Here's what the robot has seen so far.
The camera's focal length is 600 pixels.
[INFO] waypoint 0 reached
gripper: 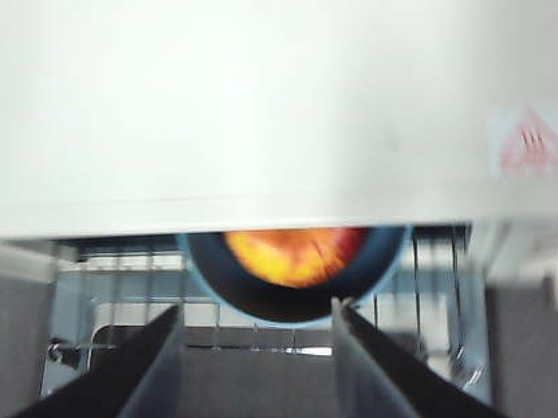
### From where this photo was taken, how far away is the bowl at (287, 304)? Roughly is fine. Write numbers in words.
Twelve inches

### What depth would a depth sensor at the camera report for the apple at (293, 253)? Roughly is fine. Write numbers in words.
Eleven inches

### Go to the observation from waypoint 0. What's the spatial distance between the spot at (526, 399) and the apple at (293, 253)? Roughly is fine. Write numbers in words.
Eight inches

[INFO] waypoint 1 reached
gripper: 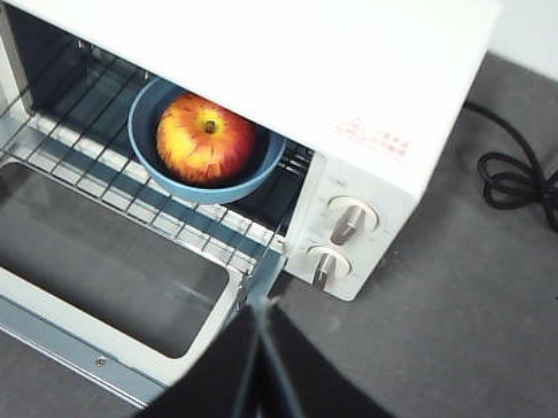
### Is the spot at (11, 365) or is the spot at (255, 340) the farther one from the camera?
The spot at (11, 365)

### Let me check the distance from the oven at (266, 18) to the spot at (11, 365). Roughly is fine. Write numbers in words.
Thirteen inches

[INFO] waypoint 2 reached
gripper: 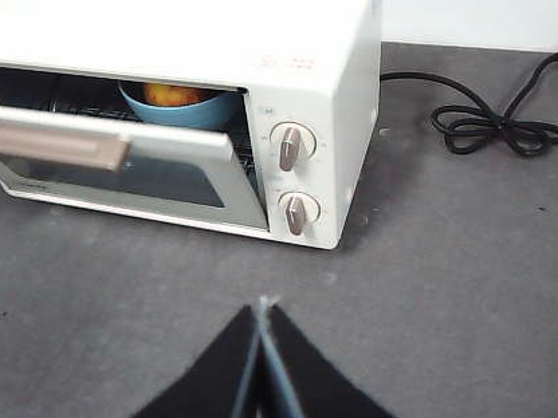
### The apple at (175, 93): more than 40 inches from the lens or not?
No

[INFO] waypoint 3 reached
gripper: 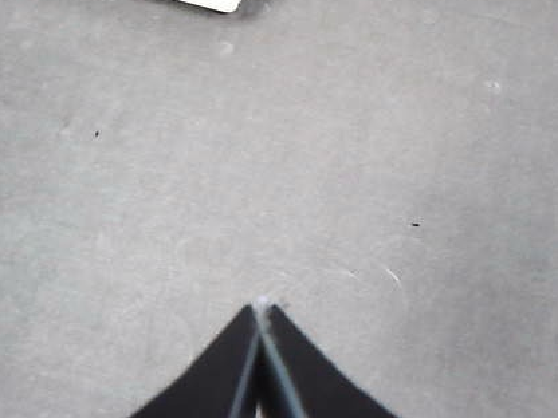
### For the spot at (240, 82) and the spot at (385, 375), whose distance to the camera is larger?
The spot at (240, 82)

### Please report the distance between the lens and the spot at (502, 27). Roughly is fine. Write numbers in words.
Twenty-one inches

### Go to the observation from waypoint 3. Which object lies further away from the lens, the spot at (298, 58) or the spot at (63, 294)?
The spot at (298, 58)

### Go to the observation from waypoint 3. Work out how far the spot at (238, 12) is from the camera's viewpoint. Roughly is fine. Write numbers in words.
Twenty inches

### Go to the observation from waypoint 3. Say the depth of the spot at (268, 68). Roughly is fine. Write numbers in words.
Nineteen inches

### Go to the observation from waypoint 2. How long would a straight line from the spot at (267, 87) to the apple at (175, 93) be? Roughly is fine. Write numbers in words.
Four inches

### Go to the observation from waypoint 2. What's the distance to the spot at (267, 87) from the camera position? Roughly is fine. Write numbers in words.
Seventeen inches

